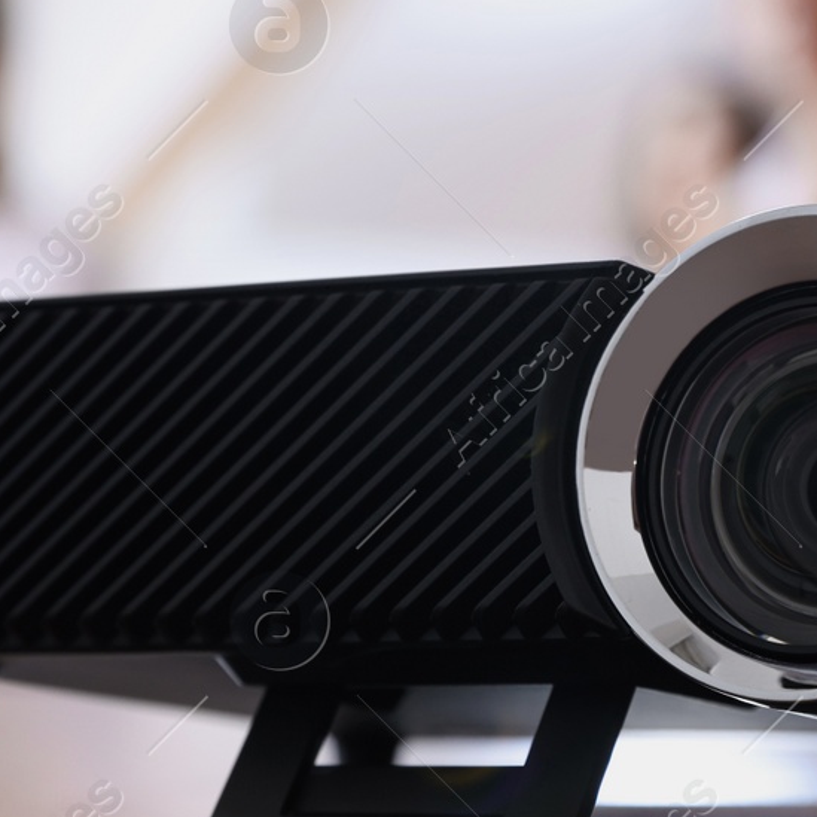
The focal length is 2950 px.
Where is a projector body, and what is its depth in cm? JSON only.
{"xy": [628, 518], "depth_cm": 38.7}
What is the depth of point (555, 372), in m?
0.39
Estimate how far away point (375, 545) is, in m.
0.41
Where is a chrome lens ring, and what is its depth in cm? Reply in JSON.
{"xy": [688, 320], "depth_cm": 39.1}
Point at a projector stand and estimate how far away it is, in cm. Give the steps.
Position in the image: (411, 792)
Edge pixels: (216, 807), (597, 779)
Span in pixels = sqrt((597 - 216)^2 + (807 - 779)^2) = 382 px
True span: about 5.3 cm
Distance from the camera = focal length * true span / span in pixels = 2950 * 5.3 / 382 = 40.9 cm
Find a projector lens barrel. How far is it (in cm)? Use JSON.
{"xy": [807, 457], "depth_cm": 39.5}
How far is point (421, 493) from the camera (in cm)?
40.4
